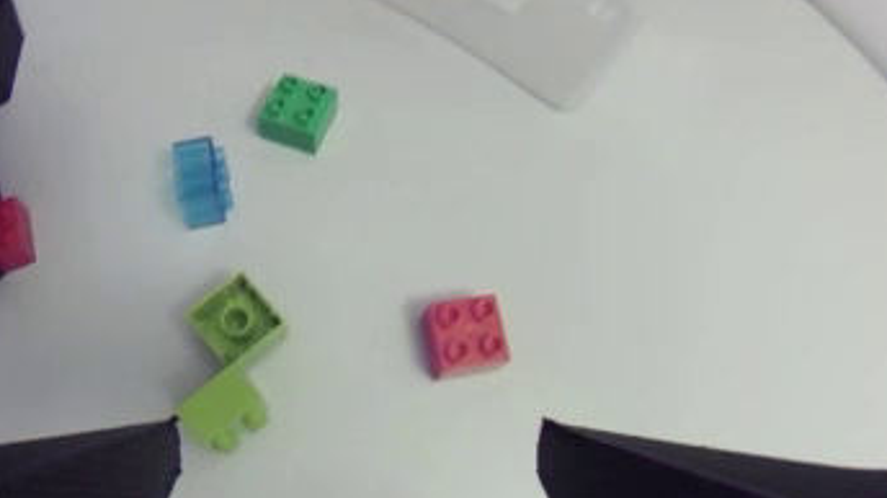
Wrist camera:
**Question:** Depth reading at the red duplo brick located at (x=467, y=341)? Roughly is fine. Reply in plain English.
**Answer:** In this image, the depth of the red duplo brick located at (x=467, y=341) is roughly 25 centimetres.

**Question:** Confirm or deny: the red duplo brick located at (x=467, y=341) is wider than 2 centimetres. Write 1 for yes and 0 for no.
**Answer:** 1

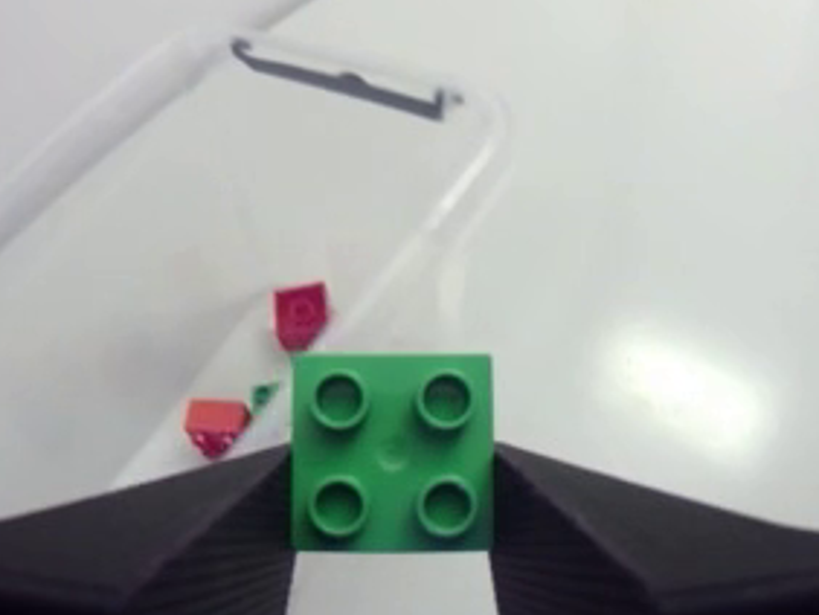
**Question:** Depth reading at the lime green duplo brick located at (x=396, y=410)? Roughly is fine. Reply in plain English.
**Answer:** In this image, the depth of the lime green duplo brick located at (x=396, y=410) is roughly 10 centimetres.

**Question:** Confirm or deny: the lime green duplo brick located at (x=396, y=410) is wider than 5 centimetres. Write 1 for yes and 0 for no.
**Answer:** 0

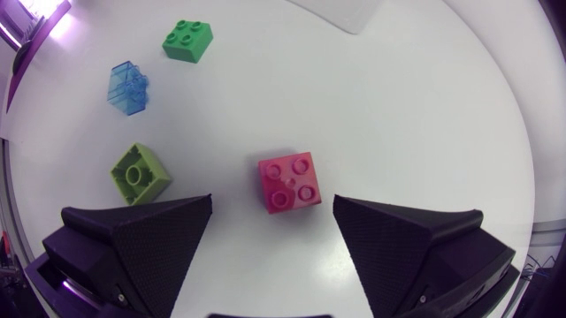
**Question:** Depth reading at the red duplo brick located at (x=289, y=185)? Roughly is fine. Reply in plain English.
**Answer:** In this image, the depth of the red duplo brick located at (x=289, y=185) is roughly 11 centimetres.

